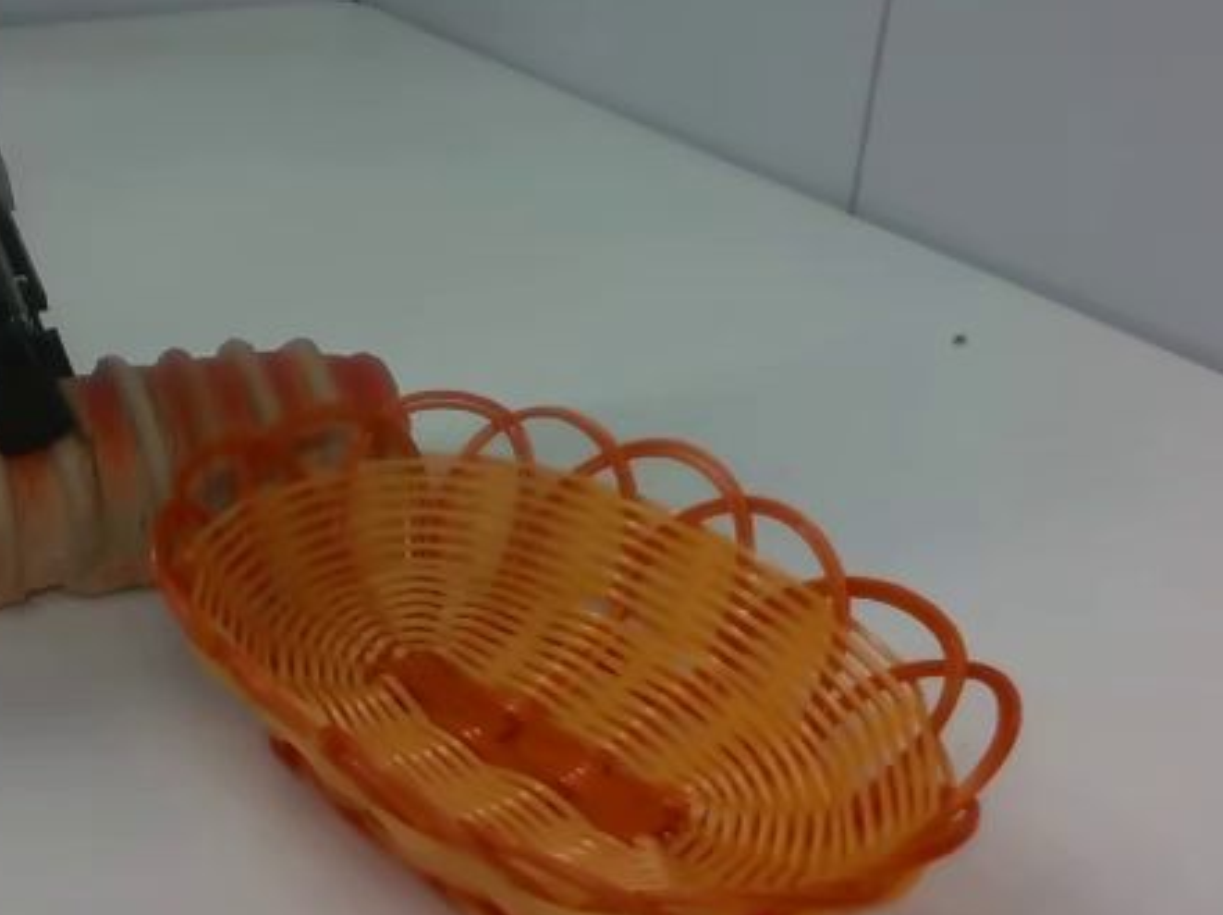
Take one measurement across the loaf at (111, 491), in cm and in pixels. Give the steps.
Physical size: about 5.0 cm
Endpoints: (90, 376), (129, 588)
Apparent size = sqrt((129 - 90)^2 + (588 - 376)^2) = 216 px
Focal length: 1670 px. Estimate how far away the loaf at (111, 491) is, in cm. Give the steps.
Distance from the camera = focal length * physical size / apparent size = 1670 * 5.0 / 216 = 38.7 cm
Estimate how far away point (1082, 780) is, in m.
0.337
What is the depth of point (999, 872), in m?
0.312
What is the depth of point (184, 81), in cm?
81.3
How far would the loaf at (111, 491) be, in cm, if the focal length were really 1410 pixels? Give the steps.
Distance from the camera = focal length * physical size / apparent size = 1410 * 5.0 / 216 = 32.6 cm
